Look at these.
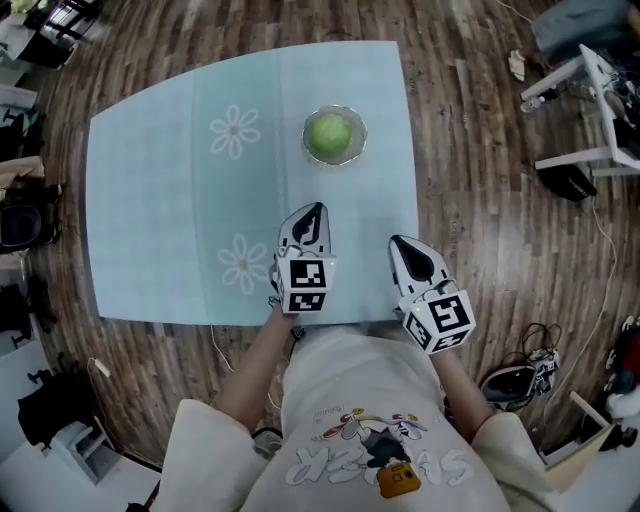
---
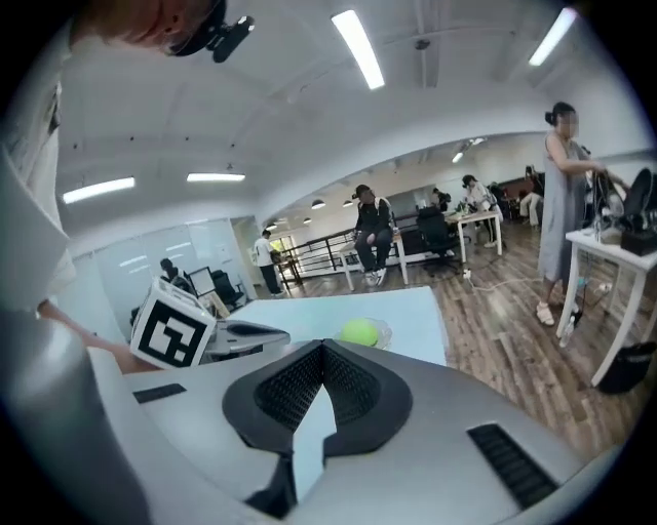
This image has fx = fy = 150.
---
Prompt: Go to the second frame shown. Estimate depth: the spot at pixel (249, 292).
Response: 3.91 meters

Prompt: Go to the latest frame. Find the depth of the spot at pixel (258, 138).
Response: 2.76 meters

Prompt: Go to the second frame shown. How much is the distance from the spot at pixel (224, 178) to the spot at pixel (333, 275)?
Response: 3.30 meters

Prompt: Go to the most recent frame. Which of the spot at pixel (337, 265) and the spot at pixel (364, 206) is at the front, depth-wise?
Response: The spot at pixel (364, 206)

